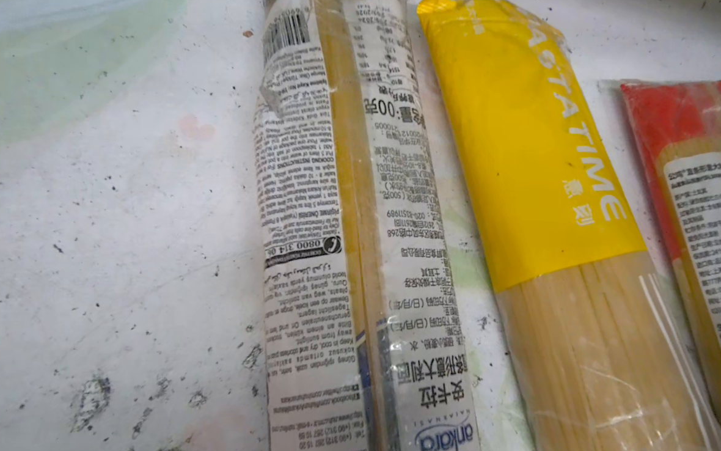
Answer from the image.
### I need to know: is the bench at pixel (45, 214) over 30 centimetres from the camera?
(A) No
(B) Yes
(A)

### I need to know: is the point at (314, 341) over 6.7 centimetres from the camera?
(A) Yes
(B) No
(A)

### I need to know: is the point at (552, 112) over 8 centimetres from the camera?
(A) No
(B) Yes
(B)

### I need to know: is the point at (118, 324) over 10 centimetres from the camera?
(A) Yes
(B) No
(A)

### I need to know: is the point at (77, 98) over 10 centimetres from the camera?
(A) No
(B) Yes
(B)

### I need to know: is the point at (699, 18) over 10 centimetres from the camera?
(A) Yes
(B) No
(A)

